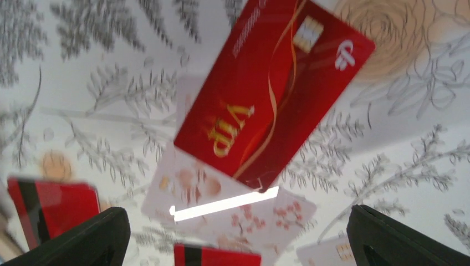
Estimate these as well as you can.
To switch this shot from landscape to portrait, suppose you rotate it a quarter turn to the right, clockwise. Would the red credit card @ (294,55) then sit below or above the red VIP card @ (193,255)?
below
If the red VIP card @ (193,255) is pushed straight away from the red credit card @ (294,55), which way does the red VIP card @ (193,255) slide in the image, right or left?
left
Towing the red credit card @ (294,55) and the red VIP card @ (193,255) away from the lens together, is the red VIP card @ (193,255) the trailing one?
no
